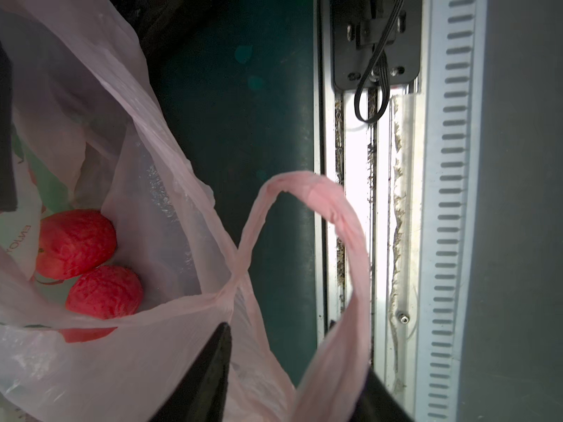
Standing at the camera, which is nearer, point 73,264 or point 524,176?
point 524,176

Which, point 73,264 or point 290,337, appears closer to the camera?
point 73,264

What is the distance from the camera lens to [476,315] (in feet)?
0.736

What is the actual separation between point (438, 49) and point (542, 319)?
0.788 ft

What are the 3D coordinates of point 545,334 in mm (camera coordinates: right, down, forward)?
(237, 104, 214)

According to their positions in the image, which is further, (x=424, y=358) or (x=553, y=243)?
(x=424, y=358)

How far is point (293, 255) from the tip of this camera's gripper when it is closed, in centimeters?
16.0

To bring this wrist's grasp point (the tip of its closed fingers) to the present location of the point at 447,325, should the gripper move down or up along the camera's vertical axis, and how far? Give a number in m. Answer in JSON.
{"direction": "down", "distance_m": 0.056}

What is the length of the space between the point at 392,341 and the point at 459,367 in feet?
0.213

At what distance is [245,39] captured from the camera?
0.225 m

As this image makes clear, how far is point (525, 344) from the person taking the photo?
21.9 cm

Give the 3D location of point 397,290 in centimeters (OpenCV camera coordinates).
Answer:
(11.5, 7.4, 23.7)

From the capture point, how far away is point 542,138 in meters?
0.188

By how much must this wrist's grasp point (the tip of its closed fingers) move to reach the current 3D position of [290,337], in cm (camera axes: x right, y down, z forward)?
(1.0, 8.8, 17.9)

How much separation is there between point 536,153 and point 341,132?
156mm

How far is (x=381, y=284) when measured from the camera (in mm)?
240

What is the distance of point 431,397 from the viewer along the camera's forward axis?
0.815ft

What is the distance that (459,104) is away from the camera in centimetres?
19.6

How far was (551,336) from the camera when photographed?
213mm

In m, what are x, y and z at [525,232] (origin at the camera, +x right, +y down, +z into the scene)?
(0.210, 0.018, 0.203)

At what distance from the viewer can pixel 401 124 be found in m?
0.209

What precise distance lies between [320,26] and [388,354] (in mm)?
309

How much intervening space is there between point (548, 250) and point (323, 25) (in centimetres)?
26.6

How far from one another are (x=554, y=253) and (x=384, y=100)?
189 mm

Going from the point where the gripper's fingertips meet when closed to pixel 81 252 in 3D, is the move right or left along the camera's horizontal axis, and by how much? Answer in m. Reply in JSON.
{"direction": "left", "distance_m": 0.192}
